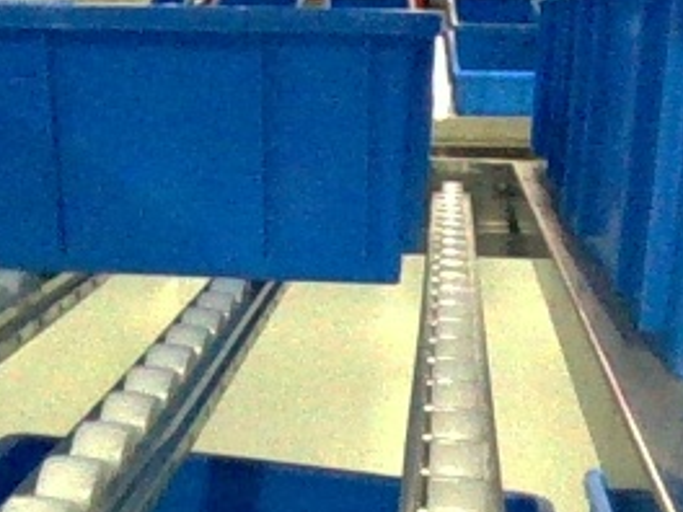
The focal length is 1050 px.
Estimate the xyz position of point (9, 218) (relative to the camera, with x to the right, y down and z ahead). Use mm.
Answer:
(-214, -23, 685)

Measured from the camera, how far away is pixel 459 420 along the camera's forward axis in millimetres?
449

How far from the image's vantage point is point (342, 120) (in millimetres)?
654

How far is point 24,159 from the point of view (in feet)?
2.21

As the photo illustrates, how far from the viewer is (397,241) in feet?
2.21

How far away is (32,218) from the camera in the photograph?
0.68 metres

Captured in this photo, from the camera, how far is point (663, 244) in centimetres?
43.1

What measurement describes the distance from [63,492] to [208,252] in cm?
31.0

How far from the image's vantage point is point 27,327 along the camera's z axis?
67.9cm

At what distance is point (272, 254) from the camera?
67.8 centimetres

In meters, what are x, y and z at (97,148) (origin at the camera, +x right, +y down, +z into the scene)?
(-0.152, -0.066, 0.668)

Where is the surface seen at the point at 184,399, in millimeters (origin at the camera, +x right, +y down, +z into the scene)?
(-76, 70, 503)

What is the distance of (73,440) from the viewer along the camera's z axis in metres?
0.43
